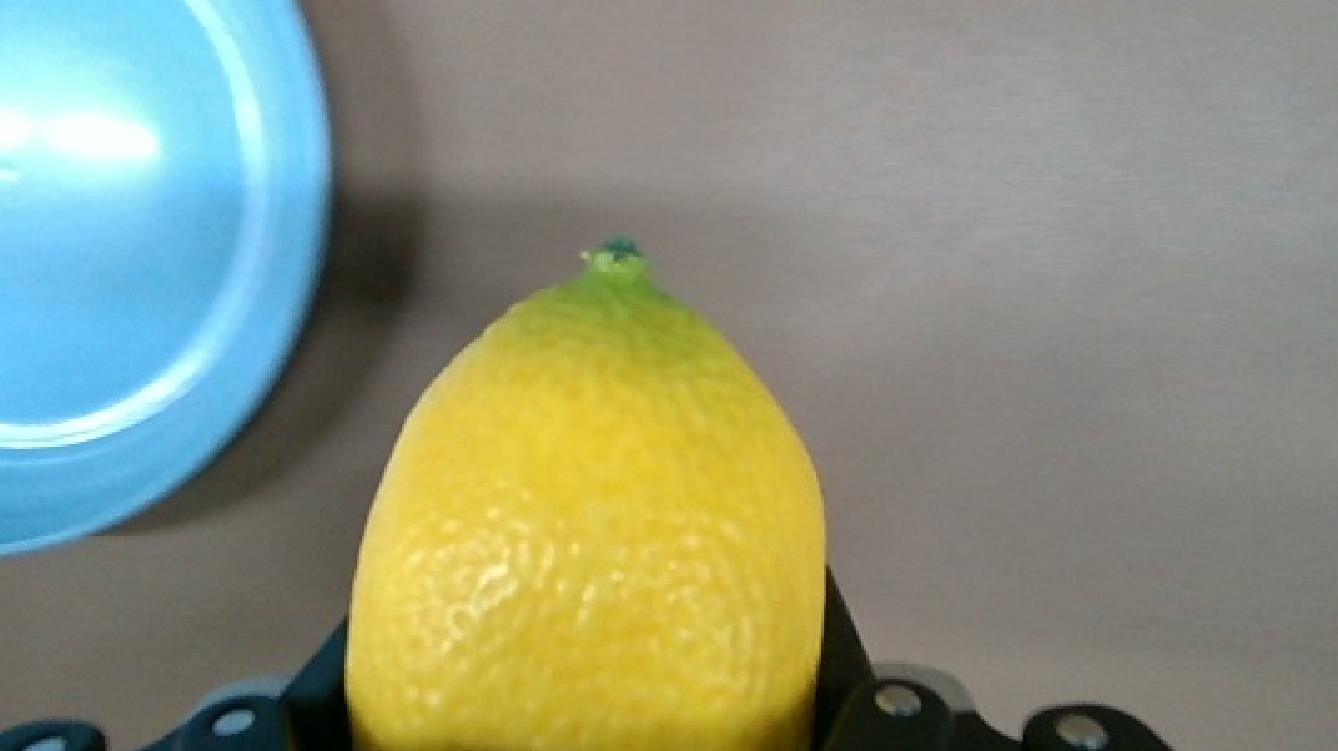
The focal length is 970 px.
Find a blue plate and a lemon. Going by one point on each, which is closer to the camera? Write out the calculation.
Blue plate: pixel (98, 121), depth ≈ 25.6 cm
Lemon: pixel (587, 644), depth ≈ 9.9 cm
Compare the depths: 9.9 < 25.6
Closer: lemon
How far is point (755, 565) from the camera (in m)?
0.107
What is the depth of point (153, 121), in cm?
25.5
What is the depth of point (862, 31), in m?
0.248
